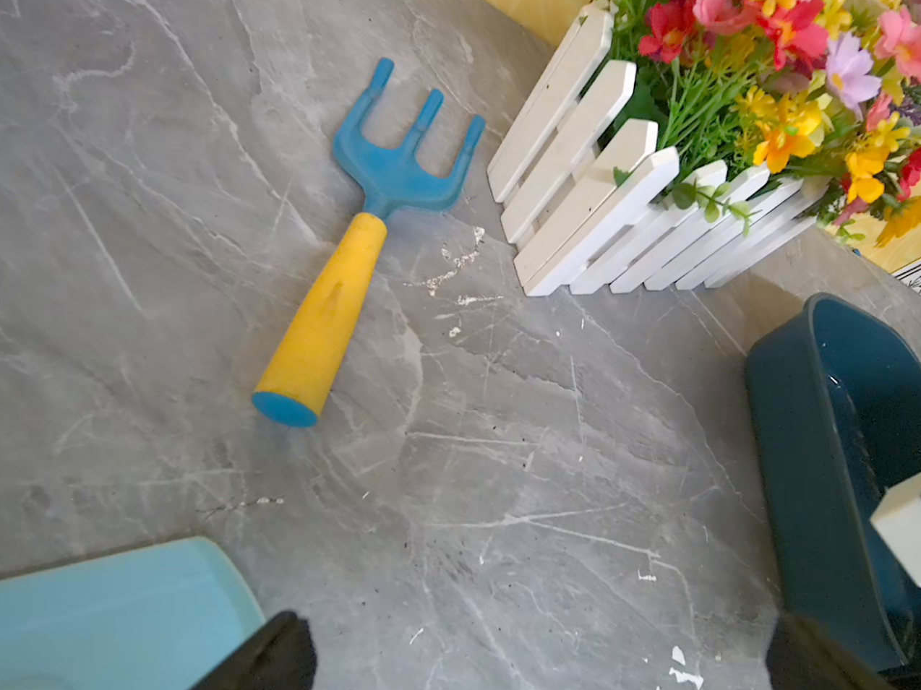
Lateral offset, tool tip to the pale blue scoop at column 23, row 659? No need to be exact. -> Maybe 15 centimetres left.
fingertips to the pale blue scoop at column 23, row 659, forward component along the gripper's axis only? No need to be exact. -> 3 centimetres.
